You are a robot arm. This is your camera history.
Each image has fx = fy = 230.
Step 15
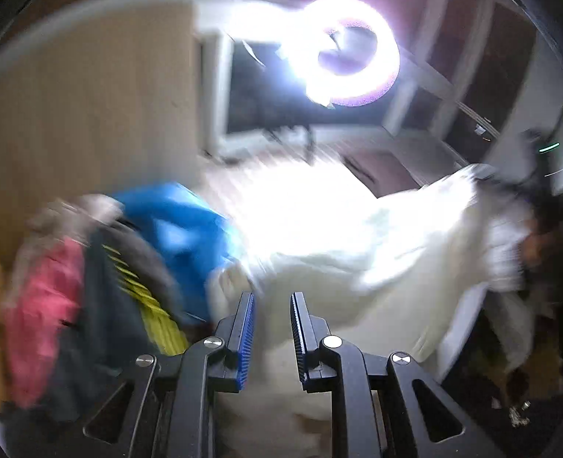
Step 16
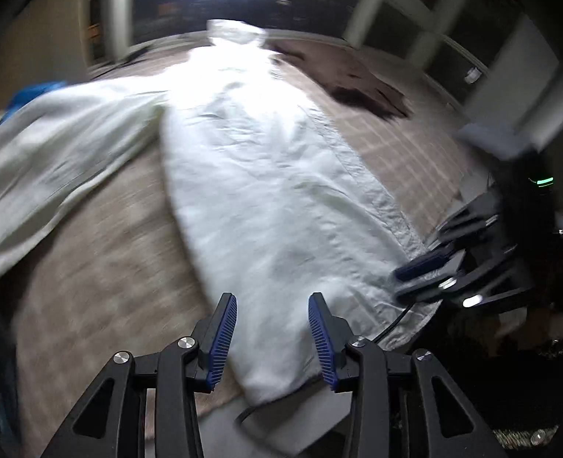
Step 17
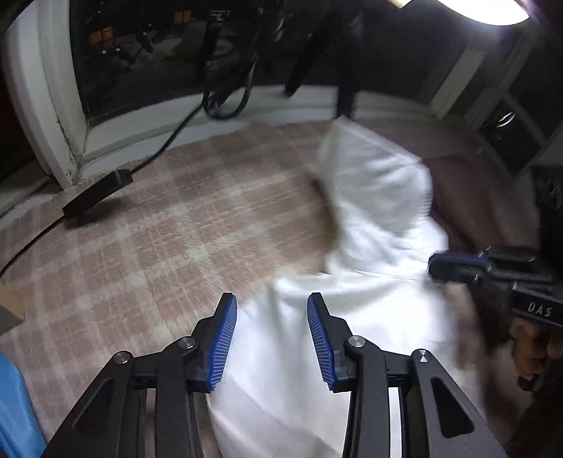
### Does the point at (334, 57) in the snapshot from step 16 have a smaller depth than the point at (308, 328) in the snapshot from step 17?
Nope

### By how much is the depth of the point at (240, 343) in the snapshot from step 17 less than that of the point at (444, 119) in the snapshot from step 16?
41.0 cm

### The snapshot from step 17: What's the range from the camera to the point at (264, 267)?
15.0 cm

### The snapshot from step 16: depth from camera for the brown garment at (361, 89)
36.4 cm

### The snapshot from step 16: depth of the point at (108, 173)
18.8 cm

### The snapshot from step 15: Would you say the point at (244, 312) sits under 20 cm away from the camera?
Yep

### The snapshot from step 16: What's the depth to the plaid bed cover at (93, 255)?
15.3 cm

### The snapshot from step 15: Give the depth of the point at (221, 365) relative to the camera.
6.5 cm

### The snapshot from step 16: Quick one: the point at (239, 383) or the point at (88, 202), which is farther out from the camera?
The point at (88, 202)

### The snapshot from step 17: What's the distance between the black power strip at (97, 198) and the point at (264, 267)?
13.5 cm

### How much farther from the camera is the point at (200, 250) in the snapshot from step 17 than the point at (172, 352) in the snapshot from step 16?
7.5 cm

